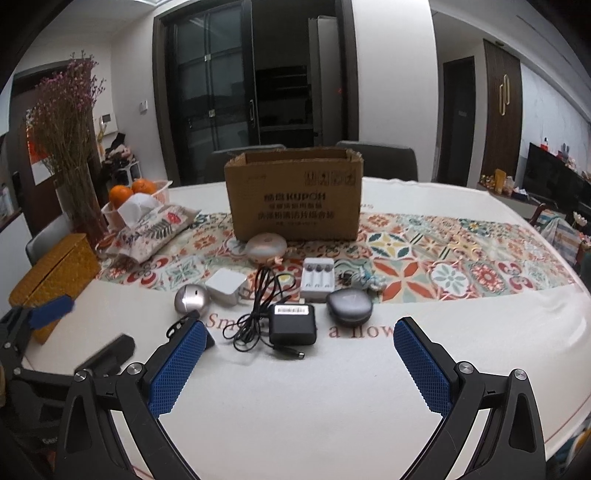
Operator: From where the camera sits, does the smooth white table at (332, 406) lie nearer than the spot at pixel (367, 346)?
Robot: yep
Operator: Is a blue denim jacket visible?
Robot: nope
